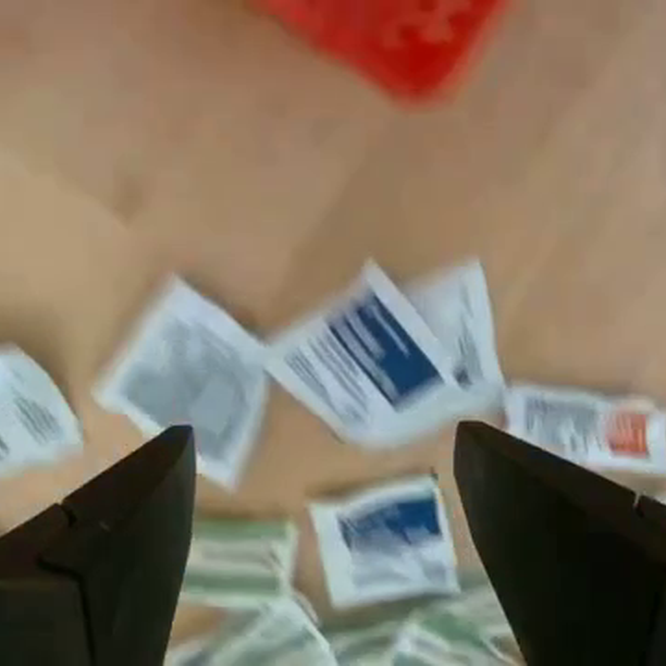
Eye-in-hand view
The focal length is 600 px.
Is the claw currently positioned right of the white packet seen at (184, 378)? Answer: Yes.
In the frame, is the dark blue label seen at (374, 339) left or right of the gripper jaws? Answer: Right.
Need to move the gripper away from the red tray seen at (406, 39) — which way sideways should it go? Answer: Left.
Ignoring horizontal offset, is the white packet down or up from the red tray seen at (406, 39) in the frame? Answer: Down.
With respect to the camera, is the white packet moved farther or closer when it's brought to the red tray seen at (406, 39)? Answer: Closer.
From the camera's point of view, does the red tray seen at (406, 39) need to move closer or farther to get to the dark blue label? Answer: Farther.
